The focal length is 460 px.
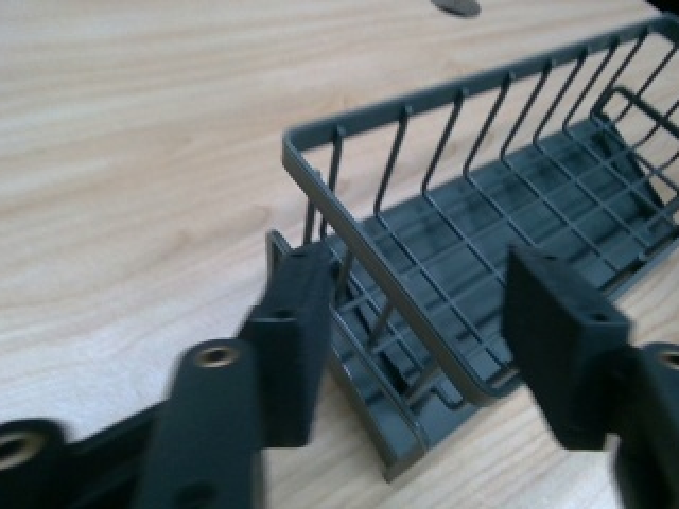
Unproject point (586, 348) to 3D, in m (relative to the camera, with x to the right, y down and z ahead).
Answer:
(0.038, 0.015, 0.068)

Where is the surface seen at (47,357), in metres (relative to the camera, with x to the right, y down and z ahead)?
(-0.114, 0.040, 0.188)

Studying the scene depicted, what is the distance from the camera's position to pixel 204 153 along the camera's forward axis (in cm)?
26.1

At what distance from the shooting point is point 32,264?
211 mm

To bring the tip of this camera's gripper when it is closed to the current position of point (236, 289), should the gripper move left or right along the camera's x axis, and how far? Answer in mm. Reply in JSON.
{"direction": "left", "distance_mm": 65}

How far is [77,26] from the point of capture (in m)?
0.304

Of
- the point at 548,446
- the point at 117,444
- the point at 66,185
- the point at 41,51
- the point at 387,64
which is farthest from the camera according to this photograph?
the point at 387,64

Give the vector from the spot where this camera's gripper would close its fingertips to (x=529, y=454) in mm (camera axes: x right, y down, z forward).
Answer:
(64, 79, 80)

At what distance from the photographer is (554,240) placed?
0.787 feet

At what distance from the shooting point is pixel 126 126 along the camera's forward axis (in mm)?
264

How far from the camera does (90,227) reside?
0.225 m

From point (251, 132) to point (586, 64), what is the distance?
306 mm

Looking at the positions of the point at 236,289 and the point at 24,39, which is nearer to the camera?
the point at 236,289

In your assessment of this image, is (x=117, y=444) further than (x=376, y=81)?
No

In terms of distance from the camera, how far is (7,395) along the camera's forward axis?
0.179 meters

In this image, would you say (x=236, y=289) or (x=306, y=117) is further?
(x=306, y=117)

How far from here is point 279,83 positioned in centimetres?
30.5

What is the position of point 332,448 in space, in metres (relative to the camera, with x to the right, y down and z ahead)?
(-0.003, 0.078, 0.184)

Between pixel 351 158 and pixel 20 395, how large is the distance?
0.193m

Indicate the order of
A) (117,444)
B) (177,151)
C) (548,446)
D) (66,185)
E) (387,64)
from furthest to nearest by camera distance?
(387,64)
(177,151)
(66,185)
(548,446)
(117,444)

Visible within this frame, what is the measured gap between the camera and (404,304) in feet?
0.429

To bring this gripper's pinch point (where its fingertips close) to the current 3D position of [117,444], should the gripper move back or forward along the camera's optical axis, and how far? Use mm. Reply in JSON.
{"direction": "back", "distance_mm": 50}

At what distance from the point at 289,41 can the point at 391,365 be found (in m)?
0.254

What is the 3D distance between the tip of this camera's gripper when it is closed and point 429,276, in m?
0.087

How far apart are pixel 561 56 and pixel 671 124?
13.5 centimetres

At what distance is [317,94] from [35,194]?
16.9cm

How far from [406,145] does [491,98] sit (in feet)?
0.313
